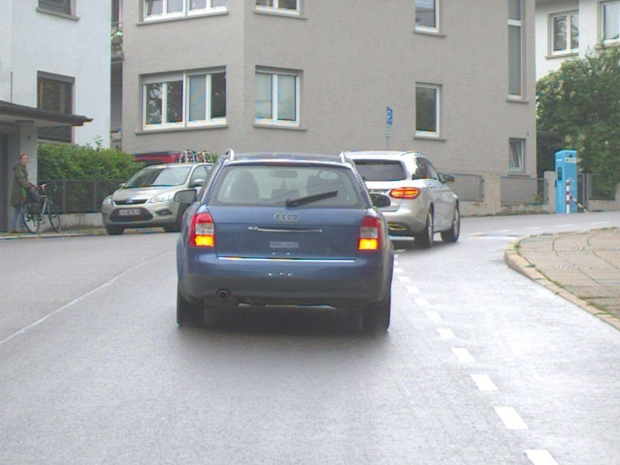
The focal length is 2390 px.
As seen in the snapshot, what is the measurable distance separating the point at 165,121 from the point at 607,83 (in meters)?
14.5

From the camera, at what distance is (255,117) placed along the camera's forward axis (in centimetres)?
6350

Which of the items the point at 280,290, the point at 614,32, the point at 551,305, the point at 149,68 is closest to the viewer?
the point at 280,290

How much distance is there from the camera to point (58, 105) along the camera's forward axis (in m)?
55.0

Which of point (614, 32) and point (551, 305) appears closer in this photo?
point (551, 305)

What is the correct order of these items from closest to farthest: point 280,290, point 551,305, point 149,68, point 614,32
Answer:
point 280,290
point 551,305
point 149,68
point 614,32

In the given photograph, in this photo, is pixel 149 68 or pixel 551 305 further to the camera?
pixel 149 68

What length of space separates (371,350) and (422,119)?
50123mm

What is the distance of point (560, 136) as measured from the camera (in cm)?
7429

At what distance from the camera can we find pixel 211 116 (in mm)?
65089

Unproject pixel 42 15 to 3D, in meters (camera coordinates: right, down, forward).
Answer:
(-6.08, -4.90, 54.38)

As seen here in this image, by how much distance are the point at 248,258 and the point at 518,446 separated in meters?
6.22

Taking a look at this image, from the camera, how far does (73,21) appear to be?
5564 centimetres

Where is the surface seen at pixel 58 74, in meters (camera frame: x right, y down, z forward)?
(-5.79, -3.61, 54.98)

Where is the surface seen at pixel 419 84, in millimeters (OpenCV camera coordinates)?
(3091, -4140, 67461)

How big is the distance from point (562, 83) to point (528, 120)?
418 centimetres

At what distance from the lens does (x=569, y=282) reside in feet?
88.5

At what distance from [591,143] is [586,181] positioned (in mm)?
7385

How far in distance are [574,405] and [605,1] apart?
6648 cm

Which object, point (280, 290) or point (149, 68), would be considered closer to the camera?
point (280, 290)

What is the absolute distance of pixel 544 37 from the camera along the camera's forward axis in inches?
2816

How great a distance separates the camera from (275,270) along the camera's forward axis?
18049 millimetres

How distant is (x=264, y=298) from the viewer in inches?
716
